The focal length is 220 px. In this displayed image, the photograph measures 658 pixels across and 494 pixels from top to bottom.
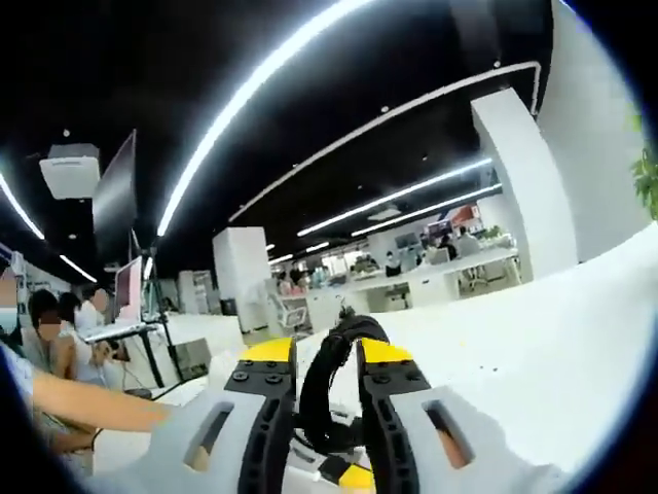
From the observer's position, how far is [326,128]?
8.307ft

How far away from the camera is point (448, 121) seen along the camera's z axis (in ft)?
7.76

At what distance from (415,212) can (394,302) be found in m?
2.65

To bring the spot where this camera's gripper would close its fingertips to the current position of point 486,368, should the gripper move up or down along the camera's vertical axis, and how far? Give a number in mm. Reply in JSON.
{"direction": "down", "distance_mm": 168}

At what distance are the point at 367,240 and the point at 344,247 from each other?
21.67 inches

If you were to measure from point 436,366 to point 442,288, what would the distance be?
1.98m

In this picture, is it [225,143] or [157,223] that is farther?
[157,223]

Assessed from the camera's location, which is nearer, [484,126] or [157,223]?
[484,126]

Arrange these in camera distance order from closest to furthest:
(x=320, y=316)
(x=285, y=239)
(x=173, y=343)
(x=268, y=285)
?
(x=173, y=343)
(x=320, y=316)
(x=268, y=285)
(x=285, y=239)

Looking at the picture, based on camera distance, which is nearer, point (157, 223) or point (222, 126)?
point (222, 126)

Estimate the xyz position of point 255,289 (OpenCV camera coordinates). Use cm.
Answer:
(-156.4, 94.1, 447.7)

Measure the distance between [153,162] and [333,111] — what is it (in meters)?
2.54

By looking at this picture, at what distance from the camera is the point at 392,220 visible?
4.85 metres

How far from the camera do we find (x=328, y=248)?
5.14 meters

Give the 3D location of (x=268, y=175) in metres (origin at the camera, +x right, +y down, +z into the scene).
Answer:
(-0.957, -1.153, 3.328)

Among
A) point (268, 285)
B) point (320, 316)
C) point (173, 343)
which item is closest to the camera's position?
point (173, 343)

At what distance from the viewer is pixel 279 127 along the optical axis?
2370 millimetres

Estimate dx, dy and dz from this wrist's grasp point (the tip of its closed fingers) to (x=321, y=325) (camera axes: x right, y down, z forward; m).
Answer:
(-0.101, 1.059, 2.786)

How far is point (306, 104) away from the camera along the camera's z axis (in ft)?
6.86

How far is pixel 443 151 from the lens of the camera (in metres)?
3.09

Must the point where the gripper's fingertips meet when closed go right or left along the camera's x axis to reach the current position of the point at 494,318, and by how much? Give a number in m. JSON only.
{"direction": "right", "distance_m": 0.468}

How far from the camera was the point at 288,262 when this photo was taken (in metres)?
5.15

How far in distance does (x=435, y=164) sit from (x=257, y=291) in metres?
4.43

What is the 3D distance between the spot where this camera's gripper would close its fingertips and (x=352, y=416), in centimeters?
27.2

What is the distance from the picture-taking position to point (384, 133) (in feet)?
8.85

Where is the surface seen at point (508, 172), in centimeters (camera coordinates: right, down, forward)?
(207.0, -84.6, 173.8)

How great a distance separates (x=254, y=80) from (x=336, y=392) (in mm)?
2090
